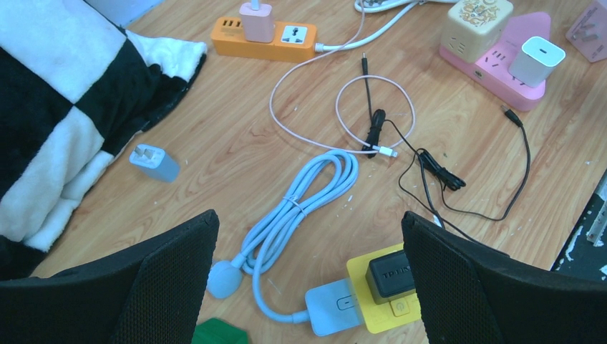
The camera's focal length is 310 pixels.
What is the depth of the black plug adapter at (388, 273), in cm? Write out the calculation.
Physical size ≈ 2.9 cm
Edge pixels: (382, 256), (397, 298)
Size in the image = √((397 − 382)² + (298 − 256)²) = 45 px
Depth = focal length × physical size / size in the image = 310 × 2.9 / 45 = 20.0 cm
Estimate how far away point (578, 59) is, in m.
0.433
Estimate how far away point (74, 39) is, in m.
0.341
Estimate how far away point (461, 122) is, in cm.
40.3
